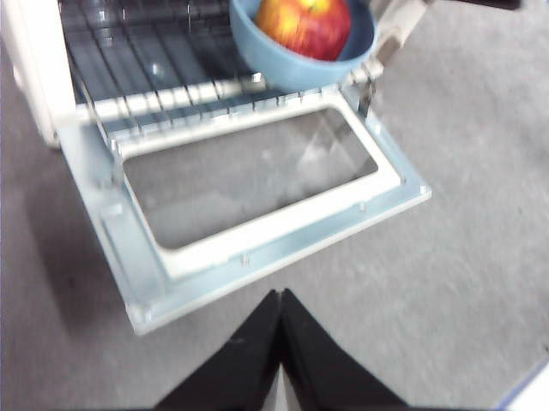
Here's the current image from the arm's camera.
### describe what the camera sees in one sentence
A small oven with its windowed door folded down sits on a grey speckled surface, with a blue bowl holding a red and yellow fruit on its wire rack and a dark gripper tip at the bottom edge.

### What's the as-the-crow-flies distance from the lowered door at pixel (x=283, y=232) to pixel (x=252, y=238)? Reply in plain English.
Roughly 2.7 centimetres in a straight line.

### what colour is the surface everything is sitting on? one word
Grey

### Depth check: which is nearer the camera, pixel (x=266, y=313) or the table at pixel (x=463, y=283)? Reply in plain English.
Pixel (x=266, y=313) is nearer.

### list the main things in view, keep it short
toy-like oven with open door, wire rack, blue bowl, red-yellow fruit, dark gripper tip

